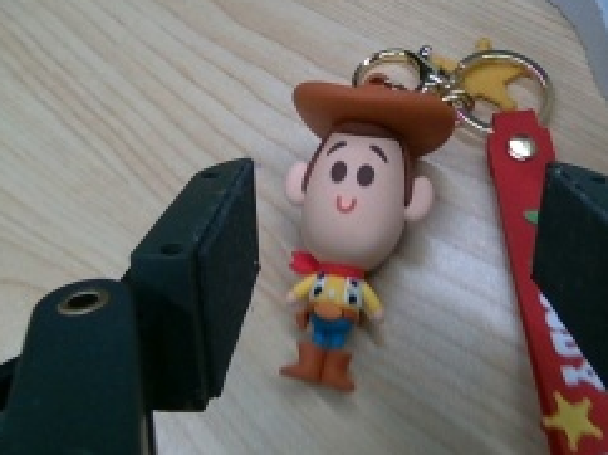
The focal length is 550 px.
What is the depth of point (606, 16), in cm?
15.4
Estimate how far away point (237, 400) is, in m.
0.123
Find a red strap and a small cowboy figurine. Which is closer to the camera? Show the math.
Red strap: pixel (596, 436), depth ≈ 10.1 cm
Small cowboy figurine: pixel (360, 192), depth ≈ 12.2 cm
Depths: 10.1 < 12.2
Closer to the camera: red strap
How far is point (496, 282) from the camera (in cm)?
13.1
